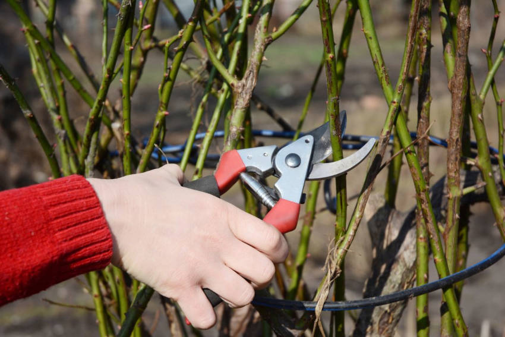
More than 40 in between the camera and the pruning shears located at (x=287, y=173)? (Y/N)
N

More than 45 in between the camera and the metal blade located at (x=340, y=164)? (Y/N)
N

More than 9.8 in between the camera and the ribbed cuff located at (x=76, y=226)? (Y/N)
Y

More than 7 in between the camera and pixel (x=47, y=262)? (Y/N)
Y

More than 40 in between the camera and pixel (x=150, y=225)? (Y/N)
N

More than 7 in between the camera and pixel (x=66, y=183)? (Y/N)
Y

